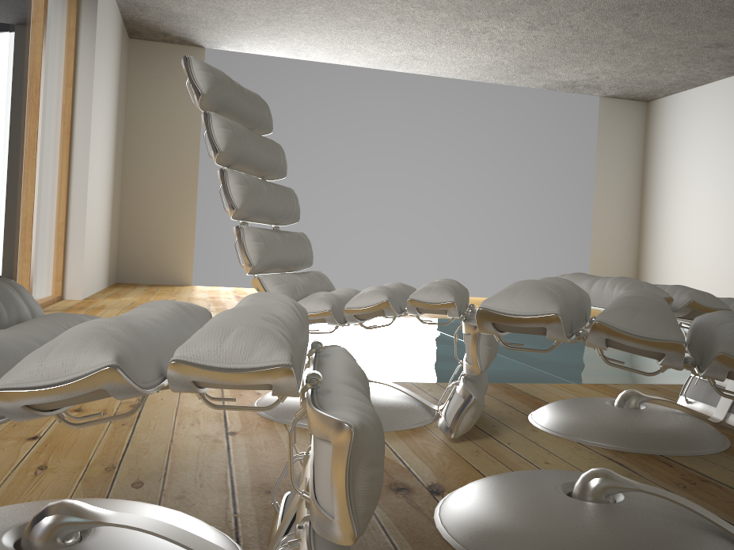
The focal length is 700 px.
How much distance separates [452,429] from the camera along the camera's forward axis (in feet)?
5.76

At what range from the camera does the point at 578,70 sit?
7145 millimetres

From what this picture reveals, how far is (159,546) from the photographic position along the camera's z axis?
0.97 metres

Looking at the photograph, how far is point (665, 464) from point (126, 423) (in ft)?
4.36

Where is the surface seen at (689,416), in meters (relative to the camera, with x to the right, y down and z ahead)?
(0.92, 0.40, 1.99)

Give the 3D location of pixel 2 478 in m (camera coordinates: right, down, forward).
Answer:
(-0.69, 0.39, 1.36)

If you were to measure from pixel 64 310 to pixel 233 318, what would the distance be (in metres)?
3.92

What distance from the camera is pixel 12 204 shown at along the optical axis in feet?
11.9

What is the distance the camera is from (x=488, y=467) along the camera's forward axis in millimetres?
1585

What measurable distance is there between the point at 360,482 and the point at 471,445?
1.09 metres

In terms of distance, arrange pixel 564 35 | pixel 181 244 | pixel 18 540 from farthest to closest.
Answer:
pixel 181 244, pixel 564 35, pixel 18 540

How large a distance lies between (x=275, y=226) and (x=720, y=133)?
6443 mm

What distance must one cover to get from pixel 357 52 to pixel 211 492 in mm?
6257

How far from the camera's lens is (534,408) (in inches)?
87.5

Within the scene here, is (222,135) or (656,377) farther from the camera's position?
(656,377)

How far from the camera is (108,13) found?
18.0ft

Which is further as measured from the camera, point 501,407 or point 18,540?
point 501,407

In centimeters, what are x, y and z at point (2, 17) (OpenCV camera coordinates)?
(-169, -120, 326)

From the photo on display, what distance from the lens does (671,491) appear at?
148 cm

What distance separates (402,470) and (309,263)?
3.19ft

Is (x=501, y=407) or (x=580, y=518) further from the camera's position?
(x=501, y=407)

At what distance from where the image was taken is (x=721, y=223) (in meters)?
7.11

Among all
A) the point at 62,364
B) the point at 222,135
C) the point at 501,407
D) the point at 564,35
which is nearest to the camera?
the point at 62,364
